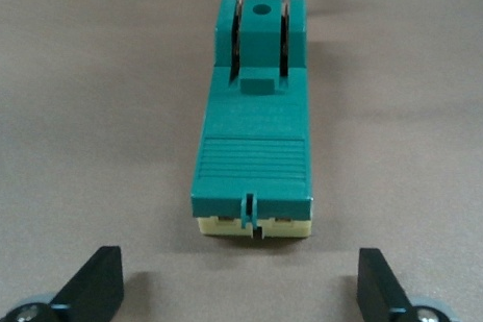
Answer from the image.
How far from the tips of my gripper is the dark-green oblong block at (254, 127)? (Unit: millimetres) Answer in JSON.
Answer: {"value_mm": 60}
